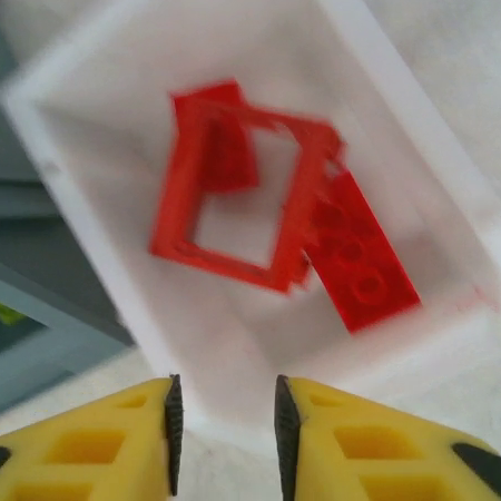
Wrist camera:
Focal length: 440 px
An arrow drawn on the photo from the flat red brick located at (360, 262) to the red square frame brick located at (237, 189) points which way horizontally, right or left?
left
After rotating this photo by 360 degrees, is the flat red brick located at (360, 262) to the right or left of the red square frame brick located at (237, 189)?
right
